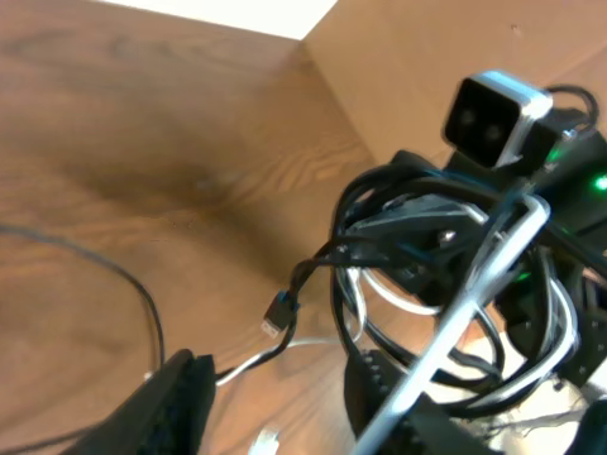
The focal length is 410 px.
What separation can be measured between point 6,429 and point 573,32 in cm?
93.2

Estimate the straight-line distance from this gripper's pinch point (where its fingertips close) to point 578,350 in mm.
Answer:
281

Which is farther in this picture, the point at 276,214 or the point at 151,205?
the point at 276,214

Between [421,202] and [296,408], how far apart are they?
0.35 metres

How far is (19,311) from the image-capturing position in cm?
32.4

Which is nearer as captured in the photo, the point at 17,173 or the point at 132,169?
the point at 17,173

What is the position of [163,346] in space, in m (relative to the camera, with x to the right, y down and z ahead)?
(-0.139, 0.119, 0.400)

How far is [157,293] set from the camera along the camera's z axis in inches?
16.58

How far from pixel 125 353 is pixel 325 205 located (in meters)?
0.45

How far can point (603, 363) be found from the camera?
287 millimetres

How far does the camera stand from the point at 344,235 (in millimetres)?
206

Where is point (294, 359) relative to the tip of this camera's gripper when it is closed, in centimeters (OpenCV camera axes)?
(-0.6, 13.2, 42.1)

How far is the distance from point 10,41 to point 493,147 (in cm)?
49.6

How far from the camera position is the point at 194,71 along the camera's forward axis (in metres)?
0.64

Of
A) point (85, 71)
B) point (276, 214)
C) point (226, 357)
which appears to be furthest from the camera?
point (276, 214)

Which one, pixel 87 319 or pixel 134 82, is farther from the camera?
pixel 134 82

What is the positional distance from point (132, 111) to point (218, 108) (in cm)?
15.9

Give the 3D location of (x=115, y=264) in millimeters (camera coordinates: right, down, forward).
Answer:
(-189, 37, 402)

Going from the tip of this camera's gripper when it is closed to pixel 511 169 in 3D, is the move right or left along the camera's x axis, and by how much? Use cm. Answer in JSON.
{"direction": "right", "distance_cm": 12.3}

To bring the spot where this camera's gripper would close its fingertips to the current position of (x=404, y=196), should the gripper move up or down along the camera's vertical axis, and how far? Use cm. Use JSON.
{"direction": "up", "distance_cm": 5.1}

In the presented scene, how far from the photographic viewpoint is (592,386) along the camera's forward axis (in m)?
0.29

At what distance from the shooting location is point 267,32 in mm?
871

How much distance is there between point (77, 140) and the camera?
1.425ft

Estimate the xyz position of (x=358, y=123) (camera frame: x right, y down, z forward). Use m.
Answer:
(0.127, -0.243, 0.967)

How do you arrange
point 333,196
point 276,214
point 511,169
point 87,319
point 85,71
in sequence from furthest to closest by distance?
point 333,196 → point 276,214 → point 85,71 → point 87,319 → point 511,169

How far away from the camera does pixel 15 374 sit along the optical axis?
0.997ft

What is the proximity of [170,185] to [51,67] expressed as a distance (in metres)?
0.19
